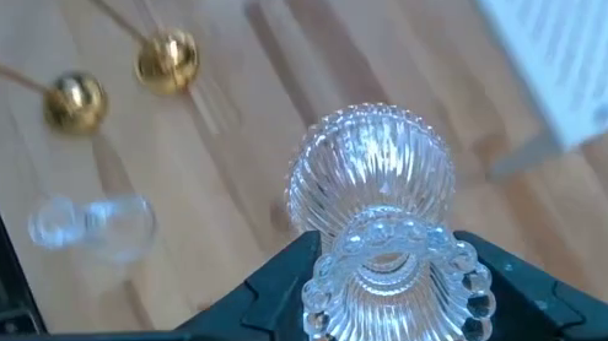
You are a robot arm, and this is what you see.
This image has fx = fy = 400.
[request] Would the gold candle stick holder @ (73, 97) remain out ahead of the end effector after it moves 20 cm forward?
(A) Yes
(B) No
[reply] A
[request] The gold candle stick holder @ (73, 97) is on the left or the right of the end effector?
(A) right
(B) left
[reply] B
